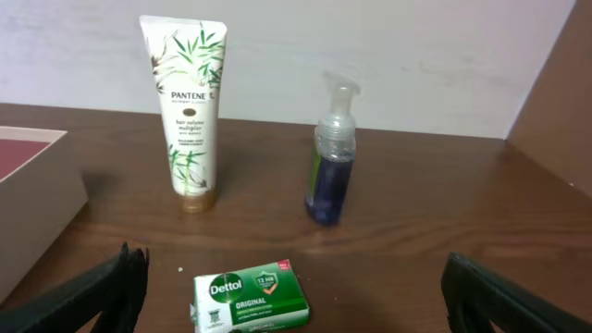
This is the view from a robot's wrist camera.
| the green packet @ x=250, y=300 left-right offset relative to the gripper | 3 centimetres to the left |
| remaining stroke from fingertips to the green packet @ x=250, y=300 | 10 centimetres |
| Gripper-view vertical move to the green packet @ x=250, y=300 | down |
